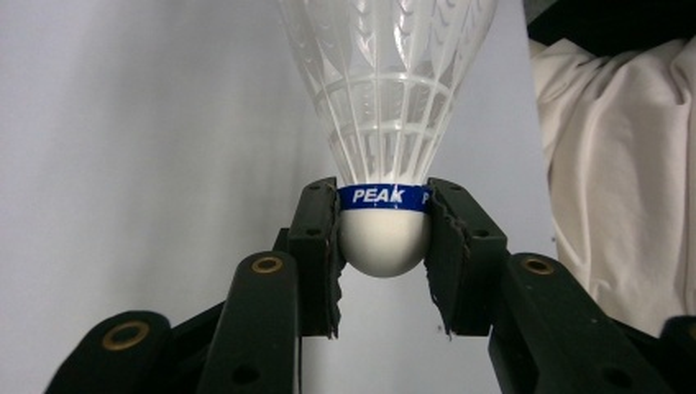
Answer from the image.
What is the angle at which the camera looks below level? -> 72°
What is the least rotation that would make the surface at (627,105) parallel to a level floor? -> 65°
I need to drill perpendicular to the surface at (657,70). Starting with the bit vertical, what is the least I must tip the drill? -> 36°
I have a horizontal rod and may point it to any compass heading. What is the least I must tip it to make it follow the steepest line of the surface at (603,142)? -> 45°
